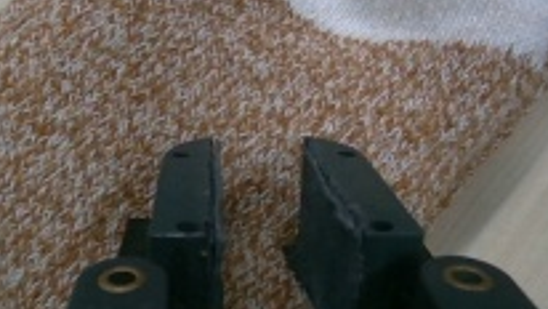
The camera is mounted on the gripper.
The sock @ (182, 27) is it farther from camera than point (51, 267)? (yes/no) Yes
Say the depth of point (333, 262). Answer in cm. About 8.4 centimetres
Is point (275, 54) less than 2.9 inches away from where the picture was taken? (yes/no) No
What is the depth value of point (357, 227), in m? About 0.077 metres
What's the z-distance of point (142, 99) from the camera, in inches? About 4.4 inches
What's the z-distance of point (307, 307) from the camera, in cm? About 9.8 centimetres
